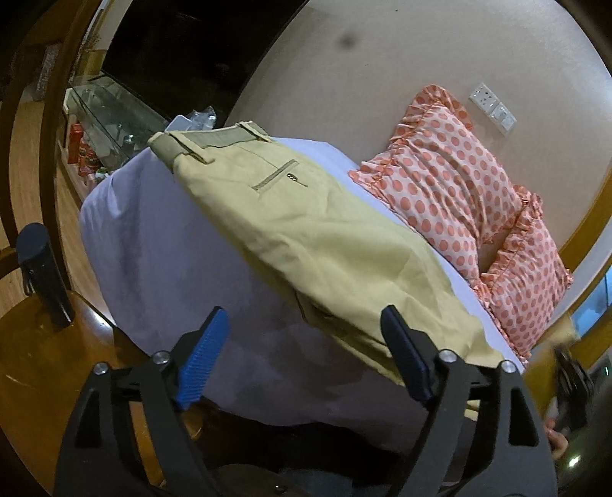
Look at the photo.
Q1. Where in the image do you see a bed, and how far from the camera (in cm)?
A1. (161, 245), 19.7 cm

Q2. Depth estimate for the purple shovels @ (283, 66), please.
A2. I can't spot any purple shovels.

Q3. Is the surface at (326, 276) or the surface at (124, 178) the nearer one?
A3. The surface at (326, 276).

